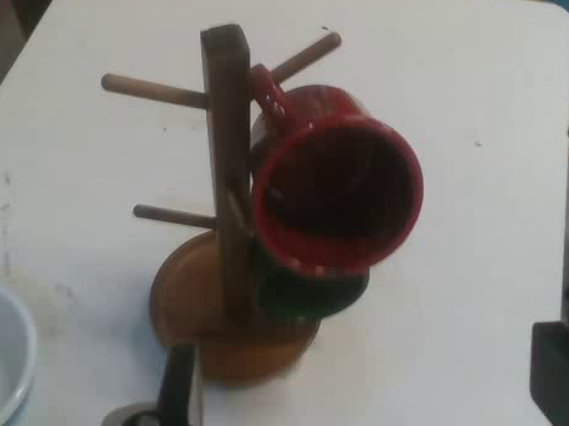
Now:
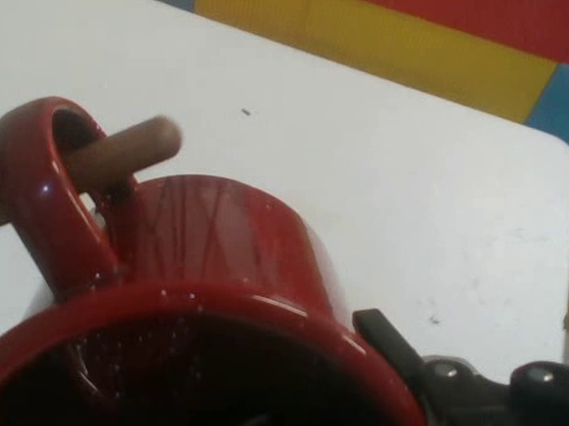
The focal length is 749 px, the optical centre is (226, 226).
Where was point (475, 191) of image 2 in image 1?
[497, 55]
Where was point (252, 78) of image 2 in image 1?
[323, 3]
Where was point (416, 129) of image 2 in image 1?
[449, 18]
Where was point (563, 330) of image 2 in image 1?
[568, 137]
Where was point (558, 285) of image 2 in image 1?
[562, 108]
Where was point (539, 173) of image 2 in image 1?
[543, 33]
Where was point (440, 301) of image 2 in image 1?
[479, 132]
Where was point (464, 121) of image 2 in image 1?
[483, 5]
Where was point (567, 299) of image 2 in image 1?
out of view
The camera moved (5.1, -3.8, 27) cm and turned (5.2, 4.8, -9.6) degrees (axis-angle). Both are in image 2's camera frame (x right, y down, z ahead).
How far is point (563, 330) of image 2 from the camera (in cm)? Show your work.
In image 1: (568, 137)
Lens distortion: small
Without the rotation = (568, 137) rotated by (-5.2, -4.8, 9.6) degrees = (498, 258)
Parallax in y = 258 - 330 = -72 px
Pixels from centre = 258 - 226 = 32 px
Depth = (focal length * move down - pixels from centre * move ahead) / parallax = (749 * (-3.8) - 32 * 27) / (-72) = (-2846.2 - 864) / (-72) = -3710.2 / (-72) = 51.5 cm
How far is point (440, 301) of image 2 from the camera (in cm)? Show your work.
In image 1: (479, 132)
Lens distortion: small
Without the rotation = (479, 132) rotated by (-5.2, -4.8, 9.6) degrees = (416, 239)
Parallax in y = 239 - 301 = -62 px
Pixels from centre = 239 - 226 = 13 px
Depth = (focal length * move down - pixels from centre * move ahead) / parallax = (749 * (-3.8) - 13 * 27) / (-62) = (-2846.2 - 351) / (-62) = -3197.2 / (-62) = 51.6 cm
